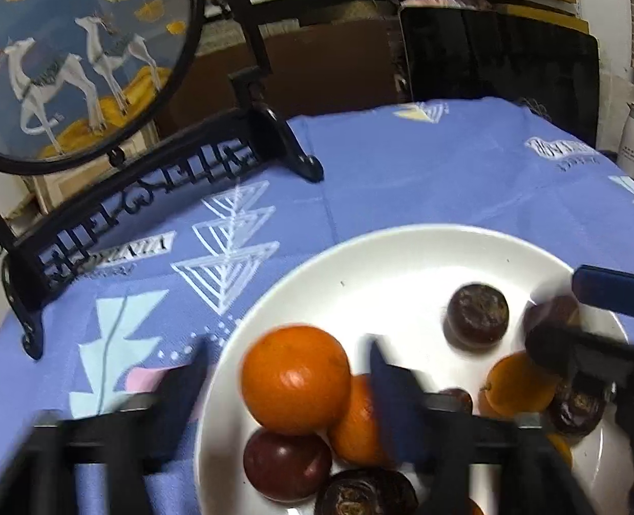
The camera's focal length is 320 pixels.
[request] Please report the distance between the lens and the spot at (125, 505).
[reply] roughly 3.8 cm
[request] I'd like to know how much farther the spot at (242, 55) is than the spot at (424, 218) from where the camera is.
[reply] roughly 57.8 cm
[request] What depth does the camera see the spot at (143, 51) at?
[reply] roughly 22.9 cm
[request] From this vantage point, how far off is the spot at (297, 493)?
[reply] roughly 10.8 cm
[request] Work out which of the spot at (49, 83) and the spot at (488, 490) is closer to the camera.
[reply] the spot at (488, 490)
[request] Give me the direct distance from the spot at (49, 83) to the spot at (125, 505).
[reply] roughly 34.0 cm
[request] Measure the spot at (143, 51) to the spot at (424, 218), straight line.
[reply] roughly 32.0 cm
